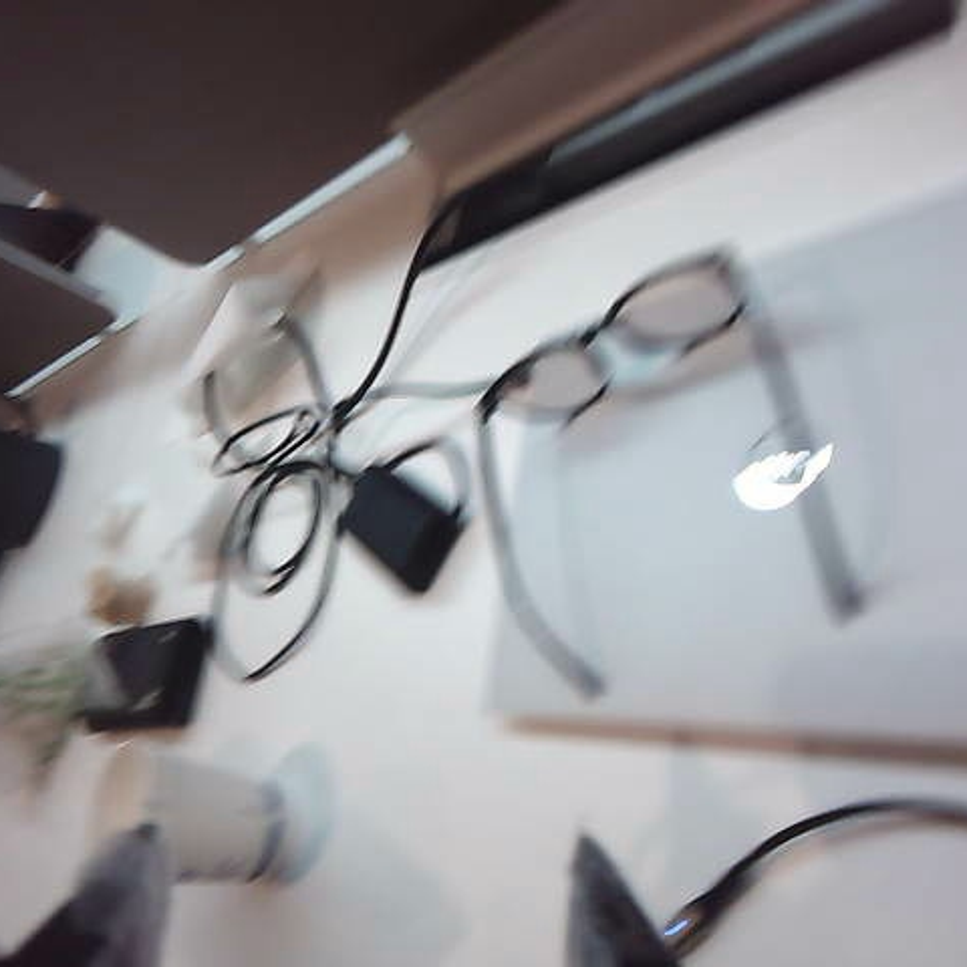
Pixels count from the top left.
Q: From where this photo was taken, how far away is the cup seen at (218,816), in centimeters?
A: 49.2
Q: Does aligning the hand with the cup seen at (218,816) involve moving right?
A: No.
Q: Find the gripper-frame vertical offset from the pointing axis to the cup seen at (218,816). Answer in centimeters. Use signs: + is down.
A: 32.9
